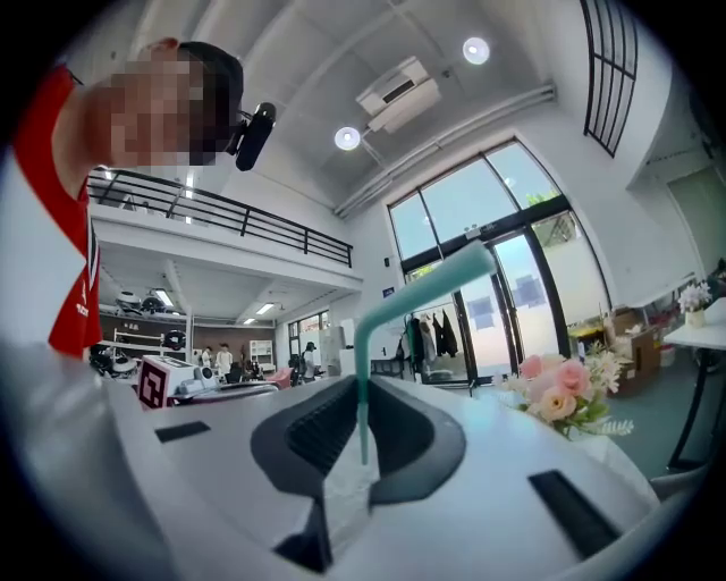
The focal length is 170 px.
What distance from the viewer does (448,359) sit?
2.883 meters

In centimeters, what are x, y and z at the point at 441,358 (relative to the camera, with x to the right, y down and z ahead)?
(145.2, 128.4, 296.4)

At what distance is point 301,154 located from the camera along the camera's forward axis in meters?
3.650

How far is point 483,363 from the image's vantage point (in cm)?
246.8

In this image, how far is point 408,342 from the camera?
2.826m

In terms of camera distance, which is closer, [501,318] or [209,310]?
[501,318]

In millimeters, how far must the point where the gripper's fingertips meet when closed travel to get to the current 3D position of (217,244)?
3056

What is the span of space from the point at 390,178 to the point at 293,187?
240.3cm

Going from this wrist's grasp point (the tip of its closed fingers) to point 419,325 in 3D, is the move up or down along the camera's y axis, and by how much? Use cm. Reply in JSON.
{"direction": "down", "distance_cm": 54.2}

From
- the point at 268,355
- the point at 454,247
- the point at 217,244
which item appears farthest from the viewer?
the point at 268,355

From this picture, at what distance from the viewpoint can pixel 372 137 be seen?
3.383 metres

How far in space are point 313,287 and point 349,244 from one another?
1514 mm

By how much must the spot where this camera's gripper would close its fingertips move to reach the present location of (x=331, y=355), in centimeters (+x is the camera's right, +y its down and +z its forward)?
(-79.3, 151.3, 379.7)

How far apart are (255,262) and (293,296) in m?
2.178

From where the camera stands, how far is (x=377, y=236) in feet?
13.051

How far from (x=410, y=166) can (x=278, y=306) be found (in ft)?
15.622

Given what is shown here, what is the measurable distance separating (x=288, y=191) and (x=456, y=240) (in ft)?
13.056

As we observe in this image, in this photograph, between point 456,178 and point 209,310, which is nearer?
point 456,178

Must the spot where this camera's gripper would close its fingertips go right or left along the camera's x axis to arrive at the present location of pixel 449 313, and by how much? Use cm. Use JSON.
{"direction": "right", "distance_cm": 152.2}

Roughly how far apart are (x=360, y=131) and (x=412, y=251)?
299.8cm

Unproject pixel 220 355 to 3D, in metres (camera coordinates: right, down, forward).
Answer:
(-4.219, 1.910, 3.935)

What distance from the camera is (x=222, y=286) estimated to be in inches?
125.90

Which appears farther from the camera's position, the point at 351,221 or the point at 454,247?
the point at 351,221

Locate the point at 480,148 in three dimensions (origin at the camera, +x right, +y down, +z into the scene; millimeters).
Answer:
(2453, -3034, 2594)

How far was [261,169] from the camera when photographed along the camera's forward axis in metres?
3.173

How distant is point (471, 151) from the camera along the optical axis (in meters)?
2.700

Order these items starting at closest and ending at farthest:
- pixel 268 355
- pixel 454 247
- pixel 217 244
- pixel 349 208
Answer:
pixel 217 244
pixel 454 247
pixel 349 208
pixel 268 355
